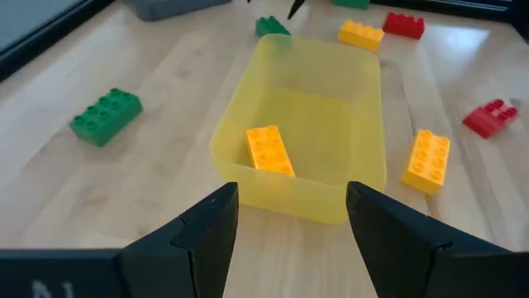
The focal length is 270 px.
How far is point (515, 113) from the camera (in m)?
0.300
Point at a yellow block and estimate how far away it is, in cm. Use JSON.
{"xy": [423, 176], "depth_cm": 23.9}
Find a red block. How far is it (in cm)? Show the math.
Position in the image: (488, 120)
Opposite edges: (482, 106), (500, 129)
Size in pixels = √((500 - 482)² + (129 - 106)²) = 29 px
Actual size ≈ 3.2 cm
Depth = focal length × actual size / size in pixels = 270 × 3.2 / 29 = 29.8 cm
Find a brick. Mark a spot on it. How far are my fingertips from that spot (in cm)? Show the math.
Where the fingertips would meet: pixel (291, 198), depth ≈ 11.0 cm
Brick: pixel (269, 156), depth ≈ 24.0 cm
Forward = object depth - fingertip depth = 24.0 - 11.0 = 13.0 cm
Right of the fingertips ≈ -0.8 cm
Down from the fingertips ≈ -1.5 cm
Straight-line distance = √(forward² + right² + down²) = √(13.0² + (-0.8)² + (-1.5)²) = 13.1 cm
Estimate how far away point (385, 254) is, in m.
0.077
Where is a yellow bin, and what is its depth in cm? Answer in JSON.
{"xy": [307, 91], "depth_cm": 32.4}
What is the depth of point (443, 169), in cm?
24.5
